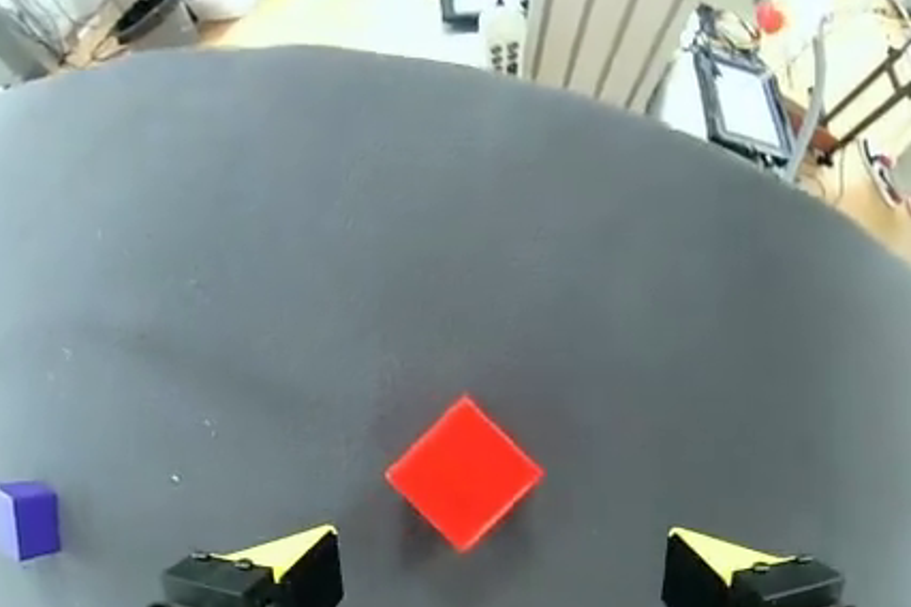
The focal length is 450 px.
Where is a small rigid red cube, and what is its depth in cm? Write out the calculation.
Pixel: (462, 473)
Edge pixels: (423, 514), (504, 434)
Apparent span = sqrt((504 - 423)^2 + (514 - 434)^2) = 114 px
True span: about 3.0 cm
Depth = focal length * true span / apparent span = 450 * 3.0 / 114 = 11.8 cm
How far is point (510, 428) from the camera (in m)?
0.14
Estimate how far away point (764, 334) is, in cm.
15.4
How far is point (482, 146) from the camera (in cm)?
15.7
